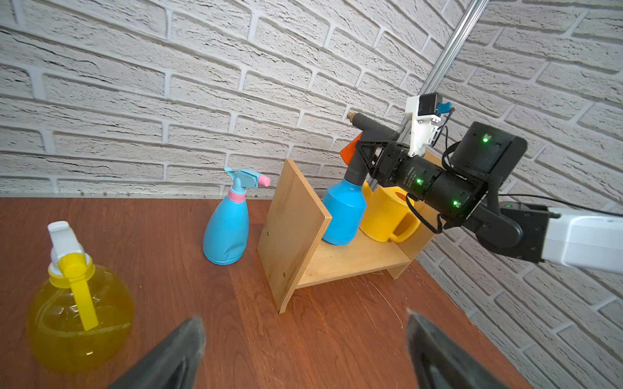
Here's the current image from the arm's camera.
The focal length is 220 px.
Question: Which sits closer to the camera, the spot at (196, 183) or the spot at (201, 71), in this frame?
Answer: the spot at (201, 71)

Question: How far from the camera would you say the spot at (83, 47) is? Roughly is fine.
Answer: 14 inches

Question: please estimate depth for the spot at (52, 357)
Roughly is fine.
Answer: 9 inches

Question: Relative to the camera, is the spot at (317, 146) farther off than the spot at (121, 238)?
Answer: yes

Question: Work out how far the spot at (122, 159) is from the camera's viewpoint. Roughly is fine.
Answer: 18 inches

